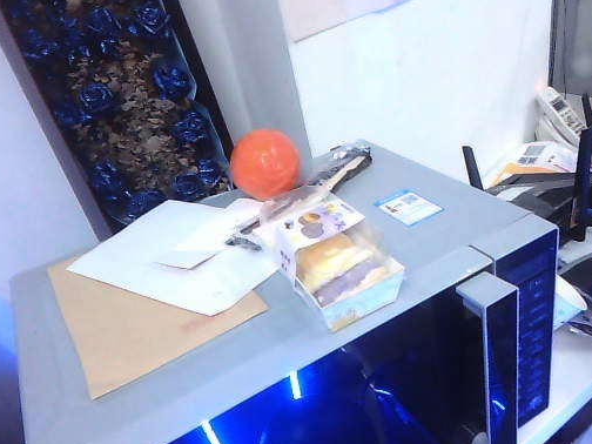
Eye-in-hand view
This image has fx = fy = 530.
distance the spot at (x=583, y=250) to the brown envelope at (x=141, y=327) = 61.5 cm
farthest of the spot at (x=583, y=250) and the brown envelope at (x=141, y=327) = The spot at (x=583, y=250)
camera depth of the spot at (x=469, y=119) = 101.0 cm
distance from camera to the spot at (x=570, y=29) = 116.9 cm
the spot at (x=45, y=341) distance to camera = 46.7 cm
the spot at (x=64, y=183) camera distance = 85.0 cm
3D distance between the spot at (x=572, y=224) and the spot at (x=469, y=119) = 32.6 cm
